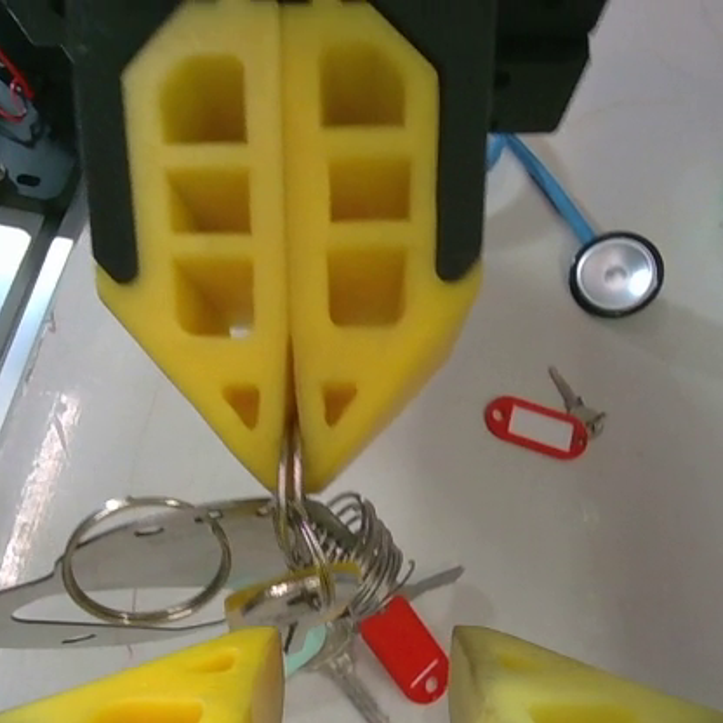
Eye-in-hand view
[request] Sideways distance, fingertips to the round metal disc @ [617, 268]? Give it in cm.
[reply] 12.9 centimetres to the right or so.
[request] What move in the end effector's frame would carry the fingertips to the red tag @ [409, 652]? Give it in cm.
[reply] It's 1.7 centimetres to the right, 12.2 centimetres down and 12.1 centimetres forward.
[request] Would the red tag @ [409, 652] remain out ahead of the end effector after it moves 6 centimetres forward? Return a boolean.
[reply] True
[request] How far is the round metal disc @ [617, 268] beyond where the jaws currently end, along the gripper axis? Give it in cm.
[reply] About 27.8 centimetres, forward only.
